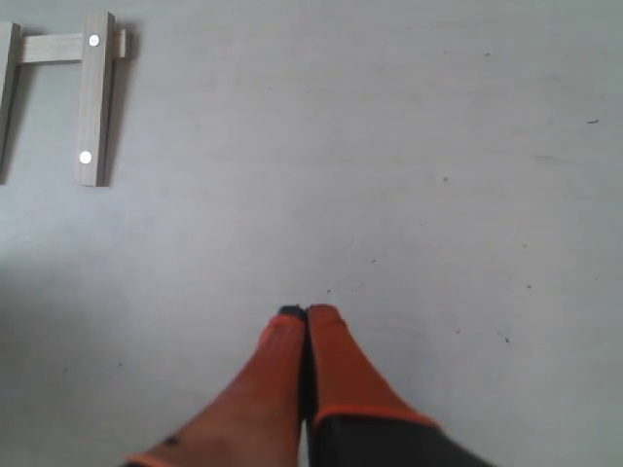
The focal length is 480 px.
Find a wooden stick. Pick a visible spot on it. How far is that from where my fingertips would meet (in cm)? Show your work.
Where the fingertips would meet: pixel (308, 340), depth: about 12.0 cm
Wooden stick: pixel (98, 28), depth: about 31.1 cm
Forward = object depth - fingertip depth = 31.1 - 12.0 = 19.1 cm
Right of the fingertips: about -13.5 cm
Down from the fingertips: about -15.0 cm
Straight-line distance = sqrt(forward^2 + right^2 + down^2) = sqrt(19.1^2 + (-13.5)^2 + (-15.0)^2) = 27.8 cm
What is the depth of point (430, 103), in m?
0.267
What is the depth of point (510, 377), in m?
0.243
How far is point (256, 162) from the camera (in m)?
0.291
